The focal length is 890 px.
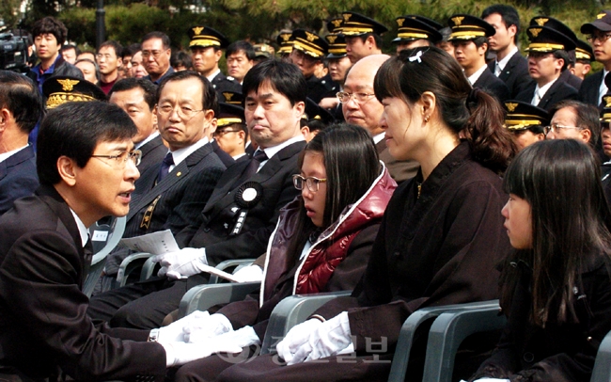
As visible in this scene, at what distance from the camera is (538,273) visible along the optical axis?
8.42ft

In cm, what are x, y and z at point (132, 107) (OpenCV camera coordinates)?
(-122, -59, 631)

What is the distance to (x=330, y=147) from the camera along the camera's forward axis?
3689 mm

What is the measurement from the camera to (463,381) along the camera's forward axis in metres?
2.57

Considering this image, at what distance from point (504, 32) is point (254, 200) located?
386 centimetres

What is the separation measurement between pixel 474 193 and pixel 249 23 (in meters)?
8.96

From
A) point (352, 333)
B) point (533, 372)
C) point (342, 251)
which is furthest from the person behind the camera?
point (342, 251)

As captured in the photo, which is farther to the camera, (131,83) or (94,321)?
(131,83)

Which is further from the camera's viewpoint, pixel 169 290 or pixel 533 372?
pixel 169 290

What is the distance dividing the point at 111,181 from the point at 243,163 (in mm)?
2041

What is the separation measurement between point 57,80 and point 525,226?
542cm

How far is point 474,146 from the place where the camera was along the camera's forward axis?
320cm

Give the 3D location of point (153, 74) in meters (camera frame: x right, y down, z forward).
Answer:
(-1.51, -1.15, 8.89)

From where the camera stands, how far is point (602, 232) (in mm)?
2578

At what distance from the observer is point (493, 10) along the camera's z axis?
7668mm

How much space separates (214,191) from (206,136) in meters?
0.73

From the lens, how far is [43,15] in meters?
16.0

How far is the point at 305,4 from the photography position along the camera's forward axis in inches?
392

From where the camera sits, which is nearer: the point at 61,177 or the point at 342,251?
the point at 61,177

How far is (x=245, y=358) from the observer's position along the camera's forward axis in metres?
3.39

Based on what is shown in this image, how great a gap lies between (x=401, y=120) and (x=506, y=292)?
858 millimetres

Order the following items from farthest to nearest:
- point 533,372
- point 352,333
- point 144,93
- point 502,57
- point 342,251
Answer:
point 502,57 → point 144,93 → point 342,251 → point 352,333 → point 533,372

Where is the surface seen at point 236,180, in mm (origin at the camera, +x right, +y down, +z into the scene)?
(-375, -59, 4859)
